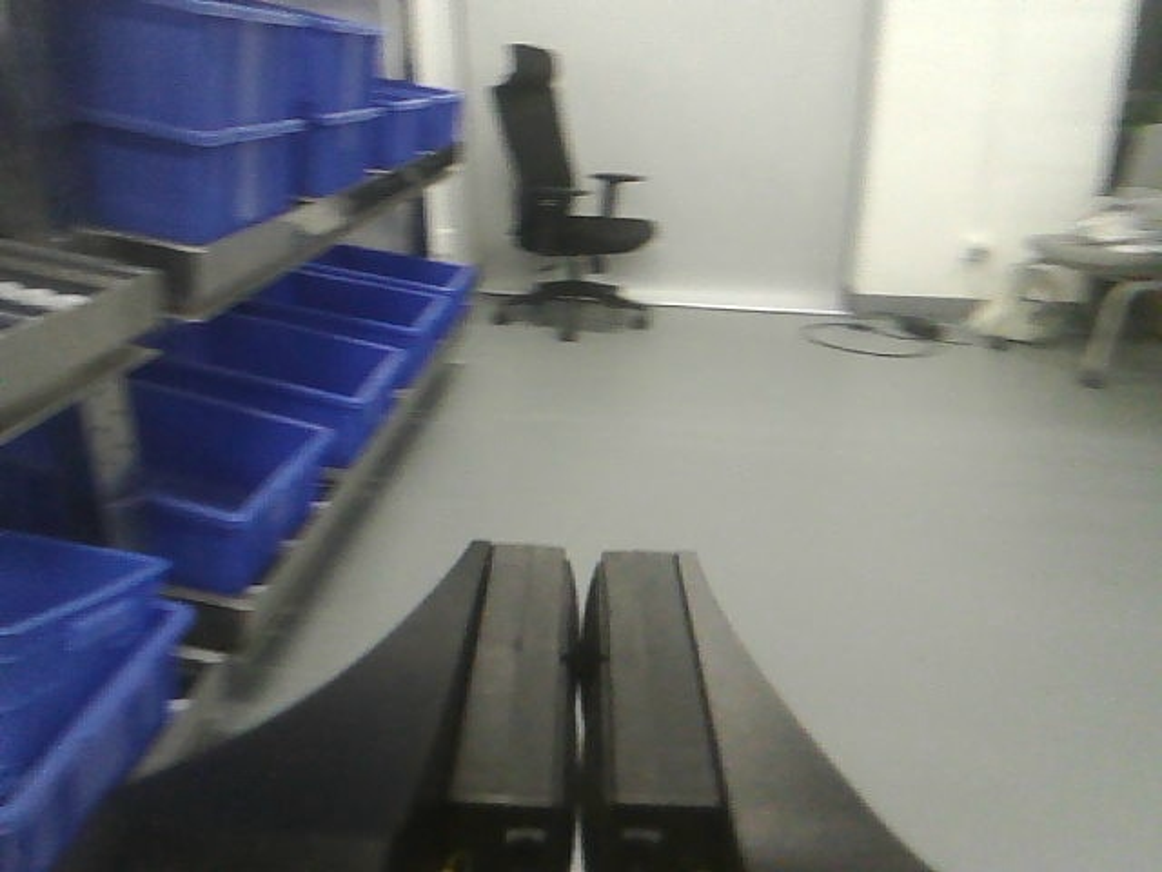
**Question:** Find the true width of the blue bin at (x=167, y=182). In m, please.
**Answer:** 0.129

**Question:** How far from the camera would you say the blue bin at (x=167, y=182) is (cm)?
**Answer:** 104.9

